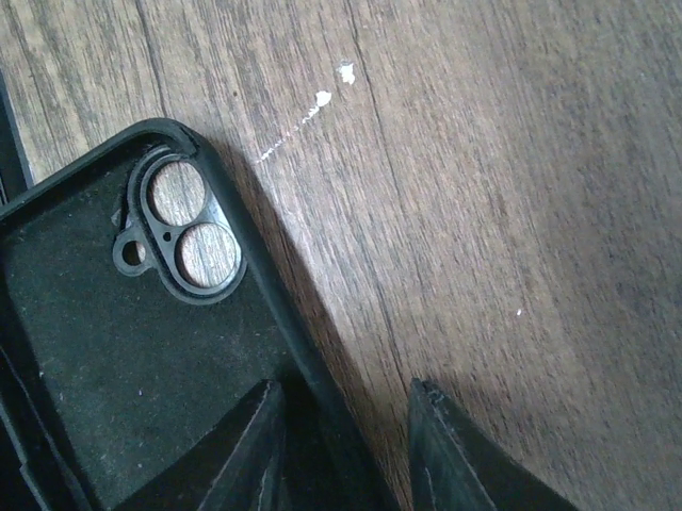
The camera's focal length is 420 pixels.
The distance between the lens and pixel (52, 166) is 11.3 cm.
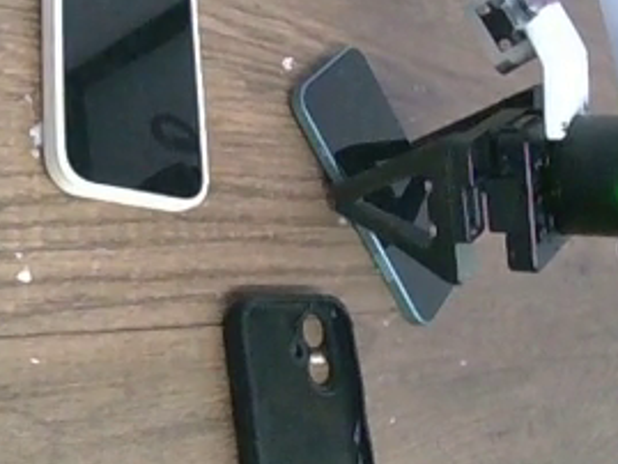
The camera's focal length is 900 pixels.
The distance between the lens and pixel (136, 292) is 35.6 cm.
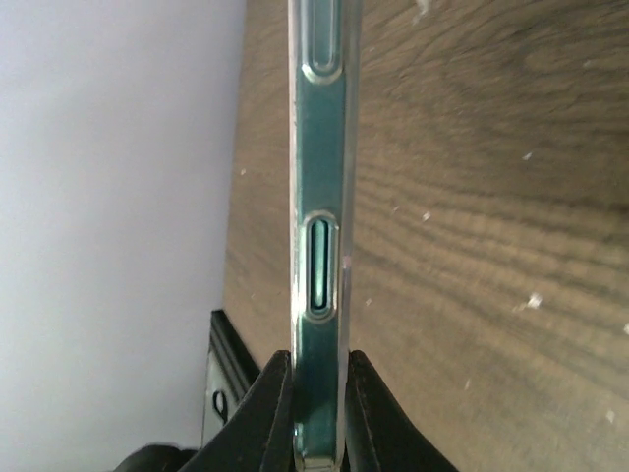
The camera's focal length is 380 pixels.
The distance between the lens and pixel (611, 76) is 12.6 cm.
